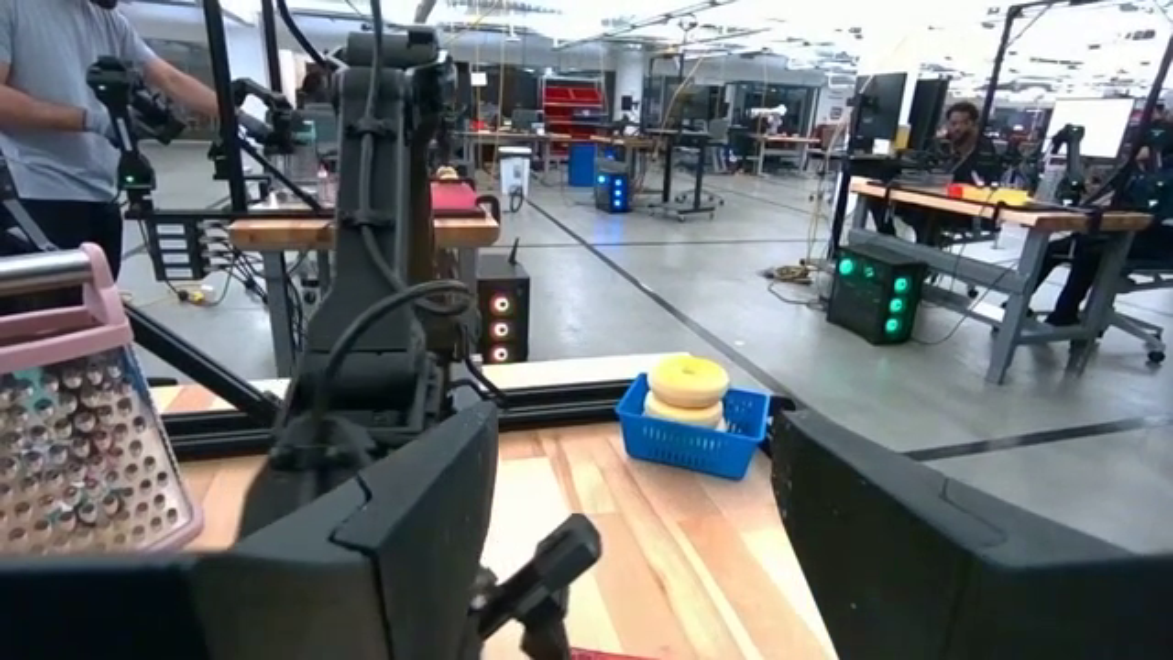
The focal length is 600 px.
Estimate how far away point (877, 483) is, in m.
0.07
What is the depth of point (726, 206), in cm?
623.8
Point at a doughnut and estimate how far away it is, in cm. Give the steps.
Pixel: (686, 378)
Edge pixels: (649, 382), (728, 382)
Span in pixels = 728 − 649 = 79 px
Physical span ≈ 8.2 cm
Distance = focal length × physical span / span in pixels = 600 × 8.2 / 79 = 62.3 cm
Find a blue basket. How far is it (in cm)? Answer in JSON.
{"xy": [715, 451], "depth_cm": 60.9}
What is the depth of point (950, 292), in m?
3.52
